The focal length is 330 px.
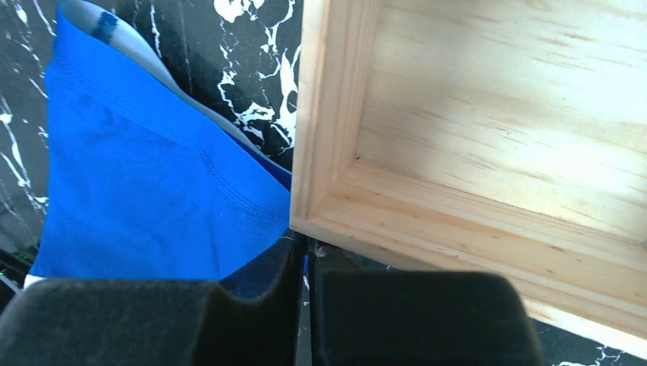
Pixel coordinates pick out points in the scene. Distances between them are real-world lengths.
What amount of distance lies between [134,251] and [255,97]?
15.2cm

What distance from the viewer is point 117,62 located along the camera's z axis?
144mm

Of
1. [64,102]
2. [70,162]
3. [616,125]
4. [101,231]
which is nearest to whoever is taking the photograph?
[616,125]

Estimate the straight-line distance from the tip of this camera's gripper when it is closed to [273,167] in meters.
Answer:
0.03

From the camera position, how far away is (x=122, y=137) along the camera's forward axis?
0.576 ft

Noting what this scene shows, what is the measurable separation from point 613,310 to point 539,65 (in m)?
0.07

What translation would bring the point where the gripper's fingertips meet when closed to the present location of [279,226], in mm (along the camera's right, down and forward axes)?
(-14, 2, 15)

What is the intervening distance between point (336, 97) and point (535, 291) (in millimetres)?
80

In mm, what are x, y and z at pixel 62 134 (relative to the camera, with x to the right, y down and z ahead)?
(-145, -29, 181)

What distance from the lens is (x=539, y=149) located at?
0.11m

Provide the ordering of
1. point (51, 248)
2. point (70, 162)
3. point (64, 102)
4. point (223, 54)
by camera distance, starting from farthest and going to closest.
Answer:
point (51, 248), point (70, 162), point (64, 102), point (223, 54)

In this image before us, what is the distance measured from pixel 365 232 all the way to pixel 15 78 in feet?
0.80

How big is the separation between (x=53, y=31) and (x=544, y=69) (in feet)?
0.75

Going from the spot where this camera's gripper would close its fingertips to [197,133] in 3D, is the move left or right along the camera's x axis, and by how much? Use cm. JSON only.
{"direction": "left", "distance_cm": 5.1}

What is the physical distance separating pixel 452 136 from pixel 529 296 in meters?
0.06

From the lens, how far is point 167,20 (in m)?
0.14

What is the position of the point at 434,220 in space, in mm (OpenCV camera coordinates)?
(37, 12, 112)

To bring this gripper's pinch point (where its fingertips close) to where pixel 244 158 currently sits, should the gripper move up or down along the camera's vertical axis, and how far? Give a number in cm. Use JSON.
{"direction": "up", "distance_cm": 3.1}

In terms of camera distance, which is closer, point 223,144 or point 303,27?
point 303,27

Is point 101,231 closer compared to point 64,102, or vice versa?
point 64,102

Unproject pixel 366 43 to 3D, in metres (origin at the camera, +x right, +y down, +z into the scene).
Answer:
(0.014, -0.046, 0.106)

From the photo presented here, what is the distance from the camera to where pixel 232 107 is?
0.507 ft

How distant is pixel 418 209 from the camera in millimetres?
116

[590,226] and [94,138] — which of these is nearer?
[590,226]

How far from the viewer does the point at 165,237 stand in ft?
0.69

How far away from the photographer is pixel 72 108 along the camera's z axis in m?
0.17

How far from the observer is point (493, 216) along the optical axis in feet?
0.38
